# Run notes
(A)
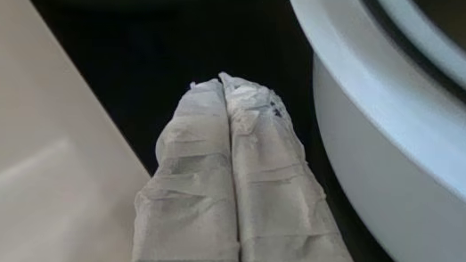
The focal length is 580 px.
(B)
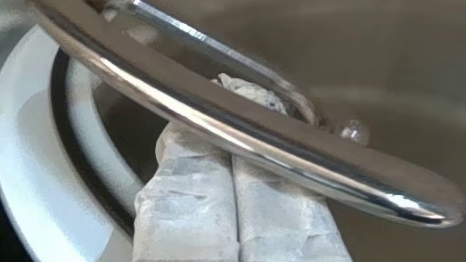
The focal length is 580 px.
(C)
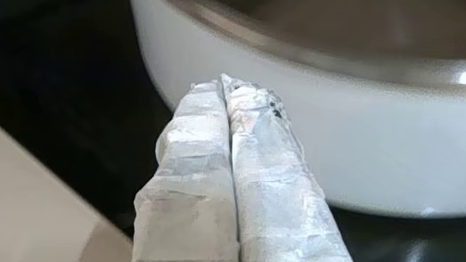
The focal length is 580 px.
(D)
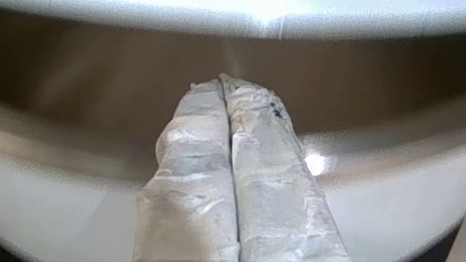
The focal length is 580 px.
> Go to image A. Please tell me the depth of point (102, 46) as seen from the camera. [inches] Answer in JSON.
{"answer_in": 14.5}
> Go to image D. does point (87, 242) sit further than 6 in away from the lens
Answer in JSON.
{"answer": true}
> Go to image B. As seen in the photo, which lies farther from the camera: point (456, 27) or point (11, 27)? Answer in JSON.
{"answer": "point (11, 27)"}
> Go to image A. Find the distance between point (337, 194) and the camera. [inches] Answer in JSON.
{"answer_in": 11.5}
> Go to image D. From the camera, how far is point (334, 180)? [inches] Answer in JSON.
{"answer_in": 5.8}
